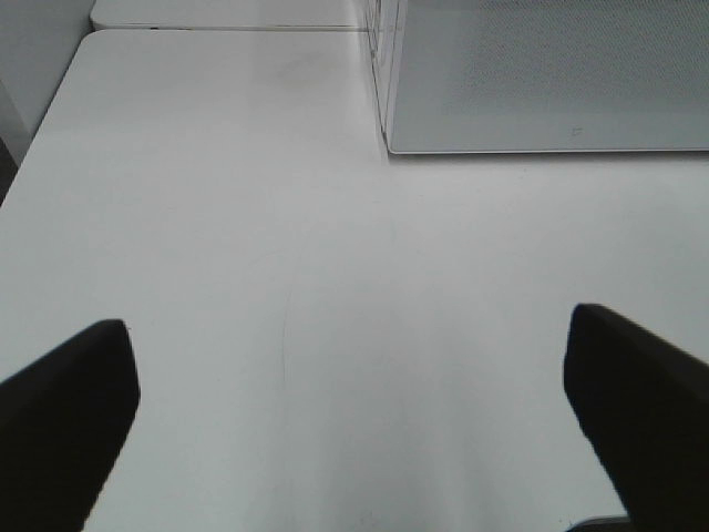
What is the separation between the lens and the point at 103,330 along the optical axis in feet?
0.353

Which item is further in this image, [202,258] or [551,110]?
[551,110]

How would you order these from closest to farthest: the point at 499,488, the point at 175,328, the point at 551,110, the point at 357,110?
the point at 499,488 < the point at 175,328 < the point at 551,110 < the point at 357,110

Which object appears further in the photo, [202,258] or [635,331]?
[202,258]

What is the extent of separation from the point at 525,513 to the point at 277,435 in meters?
0.162

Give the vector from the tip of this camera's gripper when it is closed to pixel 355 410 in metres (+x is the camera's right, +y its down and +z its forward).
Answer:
(0.002, 0.084, 0.256)

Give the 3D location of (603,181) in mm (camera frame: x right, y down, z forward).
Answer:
(245, -59, 538)

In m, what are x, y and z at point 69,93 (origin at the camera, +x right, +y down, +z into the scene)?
(-0.320, -0.167, 0.624)

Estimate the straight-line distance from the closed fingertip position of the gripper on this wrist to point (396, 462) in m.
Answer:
0.260

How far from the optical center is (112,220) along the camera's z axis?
494 mm

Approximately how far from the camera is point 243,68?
666 mm

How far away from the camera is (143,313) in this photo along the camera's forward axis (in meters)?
0.427

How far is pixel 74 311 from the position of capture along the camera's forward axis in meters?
0.426

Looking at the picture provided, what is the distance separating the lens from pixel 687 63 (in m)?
0.478

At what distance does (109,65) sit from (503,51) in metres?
0.468

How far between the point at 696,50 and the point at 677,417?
19.26 inches

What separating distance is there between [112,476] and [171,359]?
84mm

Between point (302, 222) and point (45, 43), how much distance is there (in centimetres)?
37.7

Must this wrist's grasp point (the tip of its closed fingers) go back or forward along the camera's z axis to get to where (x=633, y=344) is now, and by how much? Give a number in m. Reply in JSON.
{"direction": "back", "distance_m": 0.021}

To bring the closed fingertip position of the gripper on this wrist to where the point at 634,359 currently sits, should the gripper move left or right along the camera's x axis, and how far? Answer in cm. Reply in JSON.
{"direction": "right", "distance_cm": 5.0}

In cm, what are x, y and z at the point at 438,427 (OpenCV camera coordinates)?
(5.8, 12.5, 37.1)

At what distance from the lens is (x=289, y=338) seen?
1.360ft

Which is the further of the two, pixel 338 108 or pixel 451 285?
pixel 338 108

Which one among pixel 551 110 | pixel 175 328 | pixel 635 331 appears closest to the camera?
pixel 635 331

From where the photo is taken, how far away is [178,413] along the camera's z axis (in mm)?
373

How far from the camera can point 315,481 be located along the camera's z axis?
0.345 meters

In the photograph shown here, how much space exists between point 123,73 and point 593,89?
1.693ft
